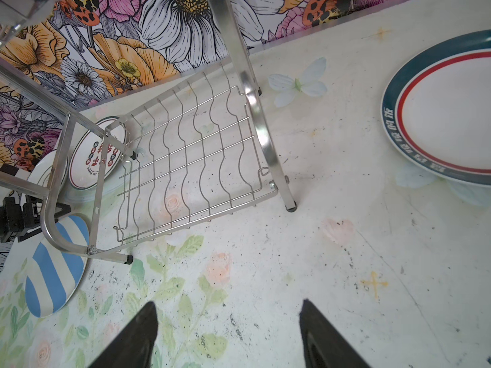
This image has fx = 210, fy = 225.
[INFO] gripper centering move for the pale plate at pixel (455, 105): right: 29 centimeters / up: 6 centimeters
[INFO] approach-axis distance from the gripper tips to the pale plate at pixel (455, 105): 22 centimeters
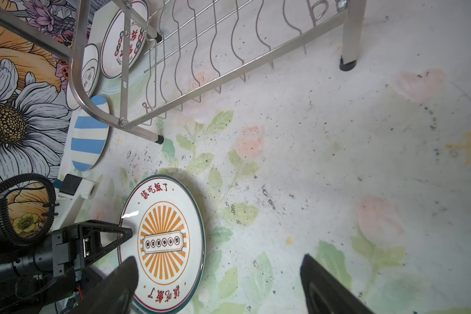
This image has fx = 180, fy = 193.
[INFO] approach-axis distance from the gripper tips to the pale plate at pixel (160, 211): 19 centimeters
